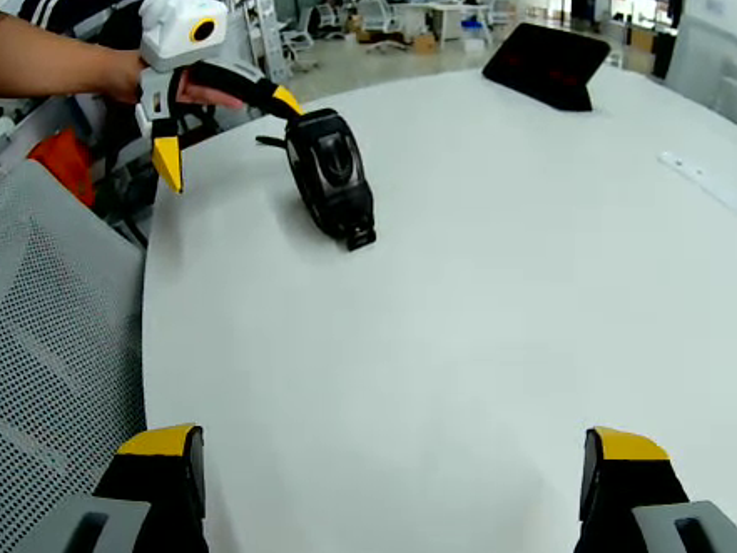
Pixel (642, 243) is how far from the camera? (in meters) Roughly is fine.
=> 0.23 m
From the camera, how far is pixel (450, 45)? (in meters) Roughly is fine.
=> 3.75 m
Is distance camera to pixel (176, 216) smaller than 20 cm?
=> no
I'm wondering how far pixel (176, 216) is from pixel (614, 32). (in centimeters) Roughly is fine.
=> 634 cm
